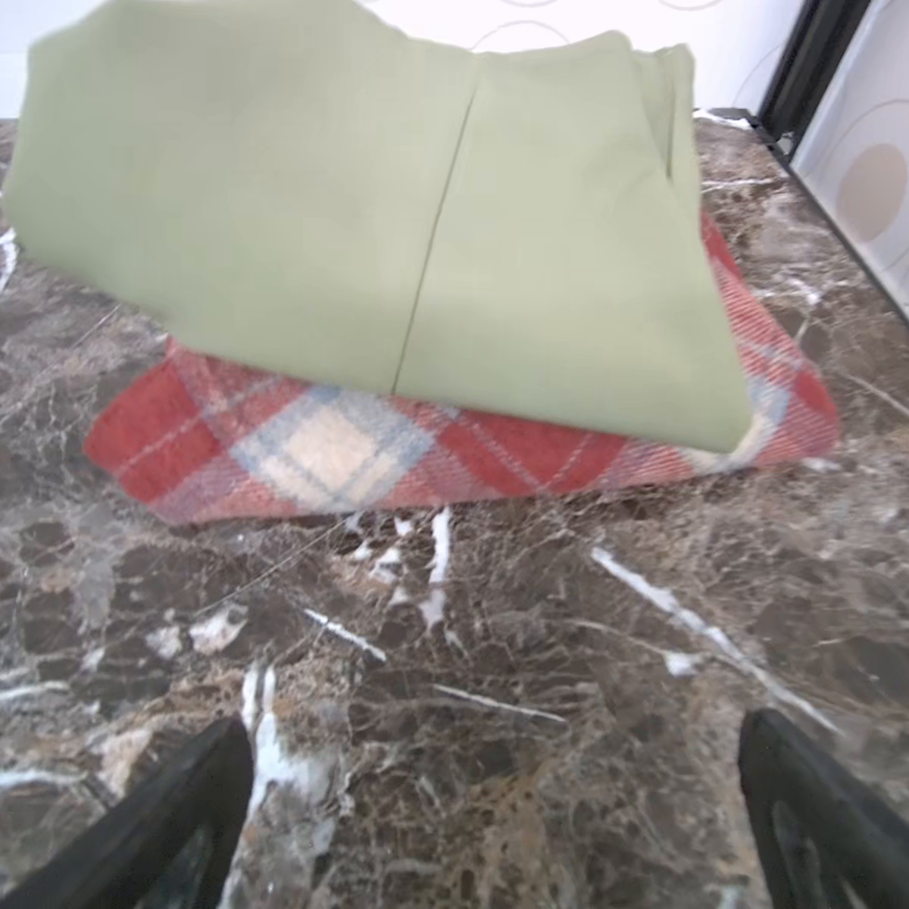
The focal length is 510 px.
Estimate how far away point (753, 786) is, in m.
0.09
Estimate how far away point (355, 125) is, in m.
0.17
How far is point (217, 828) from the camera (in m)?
0.09
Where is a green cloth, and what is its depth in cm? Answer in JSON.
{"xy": [378, 210], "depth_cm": 15.5}
